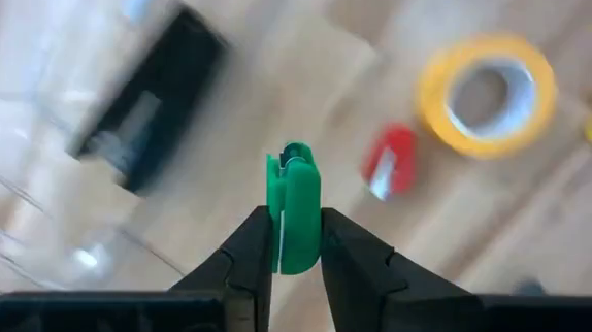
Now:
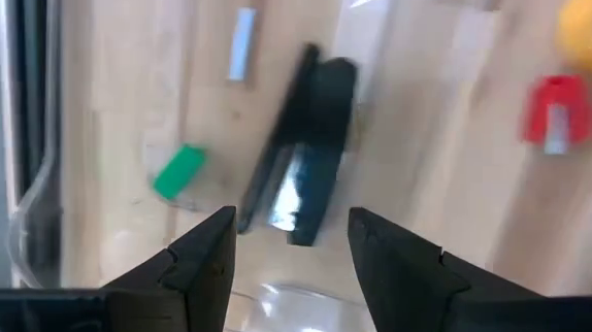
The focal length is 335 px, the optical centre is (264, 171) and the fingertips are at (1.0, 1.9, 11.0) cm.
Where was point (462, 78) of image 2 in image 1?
[329, 92]
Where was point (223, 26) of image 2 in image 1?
out of view
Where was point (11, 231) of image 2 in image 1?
out of view
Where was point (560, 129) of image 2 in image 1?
[387, 174]
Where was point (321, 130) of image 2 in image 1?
[175, 87]
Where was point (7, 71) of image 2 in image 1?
out of view
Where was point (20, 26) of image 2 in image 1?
out of view
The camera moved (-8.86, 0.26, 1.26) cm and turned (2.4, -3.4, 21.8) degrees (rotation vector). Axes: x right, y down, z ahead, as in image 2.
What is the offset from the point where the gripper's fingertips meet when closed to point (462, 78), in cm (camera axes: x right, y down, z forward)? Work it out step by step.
Same point in image 1: (329, 92)
Lens distortion: small
Corrected for the turn = (329, 92) rotated by (-2.4, 3.4, -21.8) degrees = (317, 83)
Disparity in x = 317 - 462 = -145 px
Pixels from centre = 317 - 264 = 53 px
Depth = (focal length * move right - pixels from centre * move ahead) / disparity = (335 * (-8.86) - 53 * 1.26) / (-145) = (-2968.1 - 66.78) / (-145) = -3034.88 / (-145) = 20.9 cm
Right of the camera ≈ 12.5 cm
Down from the camera ≈ -5.9 cm
From the fingertips = (right, down, depth) - fingertips = (12.5, -5.9, 20.9) - (1.0, 1.9, 11.0) = (11.5, -7.8, 9.9) cm
Between the fingers? no
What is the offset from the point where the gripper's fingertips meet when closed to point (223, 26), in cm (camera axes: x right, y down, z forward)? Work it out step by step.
Same point in image 1: out of view, so can't triangulate
Depth ≈ 21.6 cm
Right of the camera = (x - centre x) * depth / focal length = (223 - 264) * 21.6 / 335 = -2.6 cm
Down from the camera = (y - centre y) * depth / focal length = (26 - 171) * 21.6 / 335 = -9.3 cm
From the fingertips = (right, down, depth) - fingertips = (-2.6, -9.3, 21.6) - (1.0, 1.9, 11.0) = (-3.6, -11.2, 10.6) cm
Between the fingers? no
